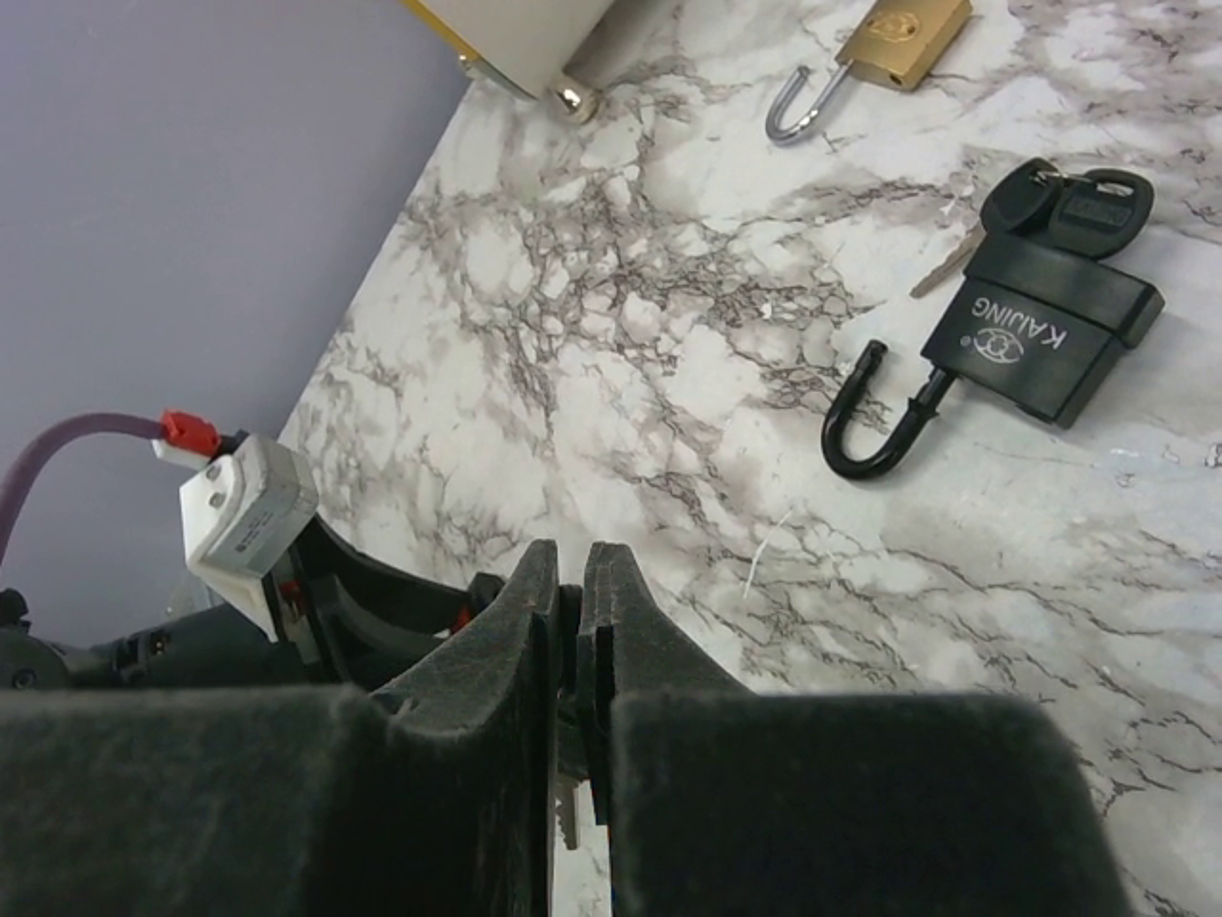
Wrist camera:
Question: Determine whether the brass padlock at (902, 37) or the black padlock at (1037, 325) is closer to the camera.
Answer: the black padlock

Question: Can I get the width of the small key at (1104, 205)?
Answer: roughly 2.6 cm

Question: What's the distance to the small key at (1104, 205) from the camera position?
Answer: roughly 23.6 cm

